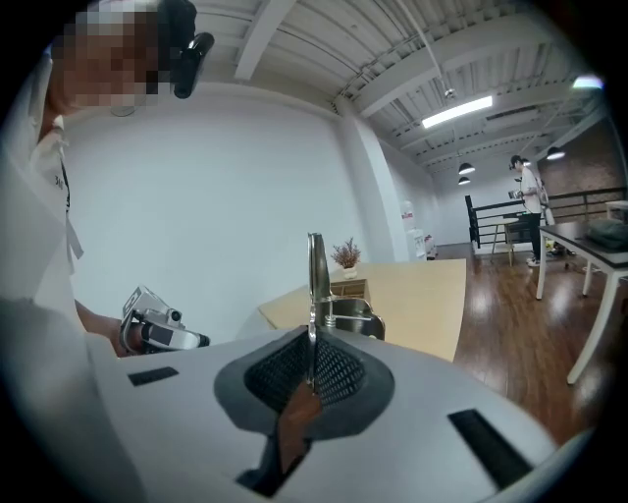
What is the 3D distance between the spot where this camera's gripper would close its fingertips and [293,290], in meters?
0.97

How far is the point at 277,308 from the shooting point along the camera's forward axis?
0.79 metres

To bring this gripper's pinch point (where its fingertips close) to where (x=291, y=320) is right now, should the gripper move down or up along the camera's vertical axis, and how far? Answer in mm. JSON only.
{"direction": "down", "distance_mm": 252}

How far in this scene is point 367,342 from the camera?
0.08 m

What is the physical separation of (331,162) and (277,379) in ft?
5.16

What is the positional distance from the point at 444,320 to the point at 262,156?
134.7 cm

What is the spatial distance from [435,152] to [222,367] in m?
4.46

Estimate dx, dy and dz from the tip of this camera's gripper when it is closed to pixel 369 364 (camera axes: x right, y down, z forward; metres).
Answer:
(0.033, 0.000, -0.049)

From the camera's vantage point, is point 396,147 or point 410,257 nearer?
point 410,257

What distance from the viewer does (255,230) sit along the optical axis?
0.92 meters

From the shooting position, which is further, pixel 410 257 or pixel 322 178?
pixel 410 257

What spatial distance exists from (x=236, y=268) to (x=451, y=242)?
4760mm

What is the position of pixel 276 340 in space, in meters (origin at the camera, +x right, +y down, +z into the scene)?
(-0.024, 0.055, 0.084)

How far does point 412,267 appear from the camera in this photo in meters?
0.82

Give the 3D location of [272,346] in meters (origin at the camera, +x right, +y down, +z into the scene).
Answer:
(-0.024, 0.054, 0.076)

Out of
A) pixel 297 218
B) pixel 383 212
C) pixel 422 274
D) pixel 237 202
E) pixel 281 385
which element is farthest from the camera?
pixel 383 212

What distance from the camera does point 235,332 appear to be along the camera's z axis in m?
0.81

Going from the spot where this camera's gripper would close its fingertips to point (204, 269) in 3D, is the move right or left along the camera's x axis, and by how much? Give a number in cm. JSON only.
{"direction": "left", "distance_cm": 62.9}

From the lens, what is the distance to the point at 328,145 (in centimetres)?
131.4

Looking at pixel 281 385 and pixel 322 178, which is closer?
pixel 281 385

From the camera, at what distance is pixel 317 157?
1.23 metres

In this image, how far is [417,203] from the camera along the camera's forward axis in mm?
2552

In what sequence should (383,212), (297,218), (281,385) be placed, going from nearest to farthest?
(281,385)
(297,218)
(383,212)

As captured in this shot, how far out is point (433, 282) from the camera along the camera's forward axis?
0.56m

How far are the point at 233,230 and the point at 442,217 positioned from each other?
4.66m

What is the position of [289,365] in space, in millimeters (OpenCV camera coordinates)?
(-15, 73, 80)

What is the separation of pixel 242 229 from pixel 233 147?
60.2 centimetres
